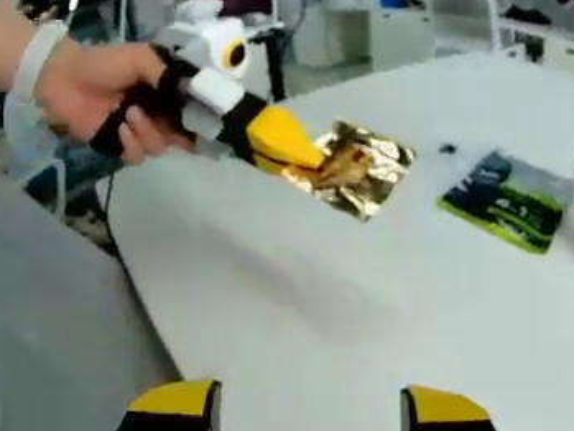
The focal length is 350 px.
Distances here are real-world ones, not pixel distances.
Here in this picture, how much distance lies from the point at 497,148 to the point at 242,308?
36.4 centimetres

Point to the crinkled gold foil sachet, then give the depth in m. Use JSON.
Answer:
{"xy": [359, 166], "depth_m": 0.204}

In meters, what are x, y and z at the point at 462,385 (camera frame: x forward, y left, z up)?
(0.167, -0.102, -0.099)

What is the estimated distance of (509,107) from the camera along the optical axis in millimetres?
495

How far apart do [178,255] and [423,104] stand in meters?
0.452

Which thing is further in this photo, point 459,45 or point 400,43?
point 400,43

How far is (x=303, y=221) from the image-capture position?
31.6 cm

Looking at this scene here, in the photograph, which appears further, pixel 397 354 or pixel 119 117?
pixel 119 117

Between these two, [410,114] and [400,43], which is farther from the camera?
[400,43]

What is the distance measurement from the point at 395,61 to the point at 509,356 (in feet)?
9.276

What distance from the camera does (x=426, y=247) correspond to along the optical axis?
0.265 meters

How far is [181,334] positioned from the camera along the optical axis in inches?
9.09

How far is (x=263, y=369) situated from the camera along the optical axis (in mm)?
201

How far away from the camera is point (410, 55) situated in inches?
94.20

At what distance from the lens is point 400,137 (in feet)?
1.416

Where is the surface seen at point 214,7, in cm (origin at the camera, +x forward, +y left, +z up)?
(24.9, 6.2, 17.4)

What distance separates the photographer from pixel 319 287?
25.0 centimetres

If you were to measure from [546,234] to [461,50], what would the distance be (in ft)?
6.191
